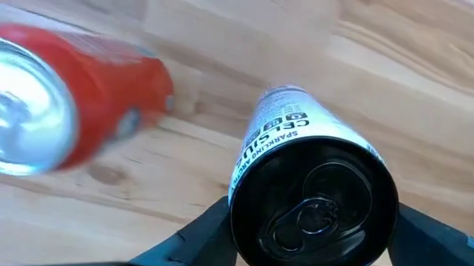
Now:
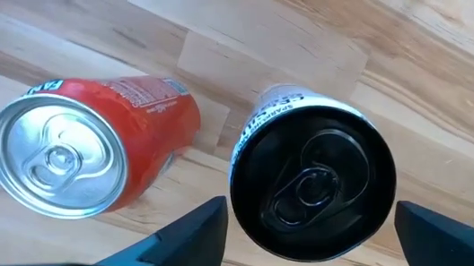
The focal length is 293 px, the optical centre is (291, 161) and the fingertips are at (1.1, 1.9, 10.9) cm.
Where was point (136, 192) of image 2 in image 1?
[90, 151]
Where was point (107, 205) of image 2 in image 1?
[54, 163]
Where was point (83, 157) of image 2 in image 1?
[27, 108]
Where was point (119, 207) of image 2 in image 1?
[71, 166]
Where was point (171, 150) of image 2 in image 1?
[135, 112]
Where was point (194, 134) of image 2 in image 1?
[166, 100]
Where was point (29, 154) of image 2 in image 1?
out of view
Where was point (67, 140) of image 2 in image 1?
[10, 88]
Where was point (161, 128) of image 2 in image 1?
[120, 86]
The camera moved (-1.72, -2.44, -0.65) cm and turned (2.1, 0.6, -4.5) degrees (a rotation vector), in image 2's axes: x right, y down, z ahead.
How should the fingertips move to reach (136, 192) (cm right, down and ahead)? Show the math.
In image 1: (90, 151)
Lens distortion: small
With the camera's turn undone = (90, 151) rotated by (-2.1, -0.6, 4.5) degrees = (87, 146)
Parallax in x = 87 - 136 = -49 px
Pixels from centre = 87 - 291 = -204 px
Depth = (focal length * move right - pixels from centre * move ahead) / parallax = (293 * (-1.72) - (-204) * (-0.65)) / (-49) = (-503.96 - 132.6) / (-49) = -636.56 / (-49) = 13.0 cm
Right of the camera = (x - centre x) * depth / focal length = (136 - 291) * 13.0 / 293 = -6.9 cm
Down from the camera = (y - centre y) * depth / focal length = (192 - 161) * 13.0 / 293 = 1.4 cm
From the fingertips = (right, down, depth) - fingertips = (-6.9, 1.4, 13.0) - (1.1, 1.9, 10.9) = (-8.0, -0.5, 2.1) cm
Between the fingers? no
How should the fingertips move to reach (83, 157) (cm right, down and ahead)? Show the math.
In image 1: (27, 108)
Lens distortion: small
With the camera's turn undone = (27, 108) rotated by (-2.1, -0.6, 4.5) degrees = (28, 98)
Parallax in y = 98 - 157 = -59 px
Pixels from centre = 98 - 161 = -63 px
Depth = (focal length * move down - pixels from centre * move ahead) / parallax = (293 * (-2.44) - (-63) * (-0.65)) / (-59) = (-714.92 - 40.95) / (-59) = -755.87 / (-59) = 12.8 cm
Right of the camera = (x - centre x) * depth / focal length = (83 - 291) * 12.8 / 293 = -9.1 cm
Down from the camera = (y - centre y) * depth / focal length = (157 - 161) * 12.8 / 293 = -0.2 cm
From the fingertips = (right, down, depth) - fingertips = (-9.1, -0.2, 12.8) - (1.1, 1.9, 10.9) = (-10.2, -2.1, 1.9) cm
Between the fingers? no
